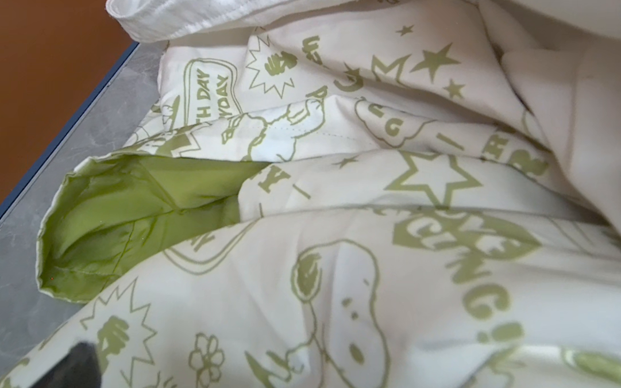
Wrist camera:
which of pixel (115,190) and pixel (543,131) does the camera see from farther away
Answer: pixel (115,190)
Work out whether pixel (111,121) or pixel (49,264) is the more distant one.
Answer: pixel (111,121)
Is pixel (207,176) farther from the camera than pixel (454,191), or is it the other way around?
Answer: pixel (207,176)
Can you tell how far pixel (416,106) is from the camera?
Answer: about 6.0 in
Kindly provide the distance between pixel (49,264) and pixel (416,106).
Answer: about 7.8 in
